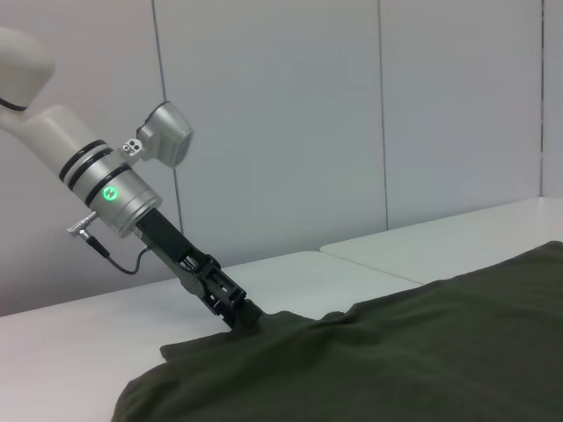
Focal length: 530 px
Query: Depth reading at pixel column 496, row 405? Answer in a sentence.
Result: Pixel column 496, row 405 lies at roughly 39.0 cm from the camera.
Query: Please tell me the depth of pixel column 441, row 25 as seen from the camera. Answer in a sentence.
Result: Pixel column 441, row 25 appears at a camera distance of 101.0 cm.
Query: Please tell me the depth of pixel column 106, row 84 as seen from the camera. Answer in a sentence.
Result: From where the picture was taken, pixel column 106, row 84 is about 77.0 cm away.
Query: Work out how far pixel column 482, row 261 is from the camera's viewpoint. Answer in a sentence.
Result: The distance from the camera to pixel column 482, row 261 is 76.1 cm.
Query: need distance pixel column 449, row 39 to pixel column 106, row 84
Answer in a sentence.
Result: The distance from pixel column 449, row 39 to pixel column 106, row 84 is 63.7 cm.
Query: Straight-line distance, pixel column 334, row 215 to pixel column 496, row 405? Answer in a sentence.
Result: From pixel column 334, row 215 to pixel column 496, row 405 it is 60.0 cm.
Query: Find the distance between pixel column 441, row 25 and pixel column 432, row 406. Answer in a sentence.
Result: The vector from pixel column 441, row 25 to pixel column 432, row 406 has a length of 81.1 cm.
